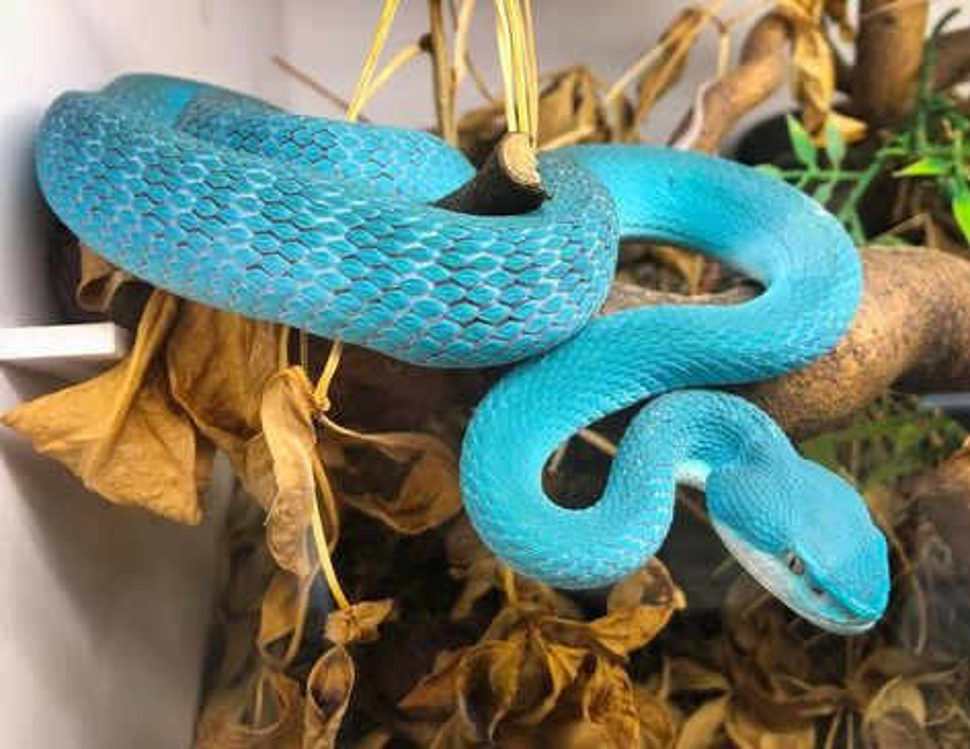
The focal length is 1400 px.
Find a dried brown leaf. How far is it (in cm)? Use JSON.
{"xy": [290, 466], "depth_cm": 30.4}
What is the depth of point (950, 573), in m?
0.365
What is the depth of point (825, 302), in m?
0.334
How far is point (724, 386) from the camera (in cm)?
33.6
